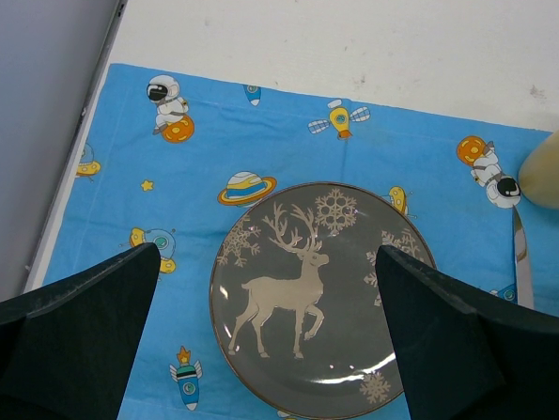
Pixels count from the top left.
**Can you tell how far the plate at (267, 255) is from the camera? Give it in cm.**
35.4 cm

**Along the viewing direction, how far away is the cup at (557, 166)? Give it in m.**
0.315 m

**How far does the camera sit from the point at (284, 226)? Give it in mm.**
359 mm

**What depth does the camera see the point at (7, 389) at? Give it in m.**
0.068 m

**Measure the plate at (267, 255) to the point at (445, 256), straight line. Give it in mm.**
176 mm

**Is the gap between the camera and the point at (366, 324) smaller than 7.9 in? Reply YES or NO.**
NO

